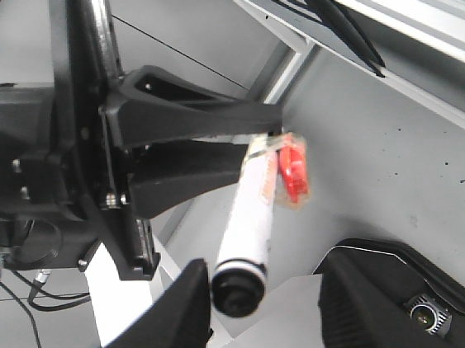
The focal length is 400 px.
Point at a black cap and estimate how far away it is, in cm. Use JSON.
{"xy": [237, 289], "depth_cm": 10.8}
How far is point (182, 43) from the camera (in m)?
0.960
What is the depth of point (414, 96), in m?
0.636
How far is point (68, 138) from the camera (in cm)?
17.3
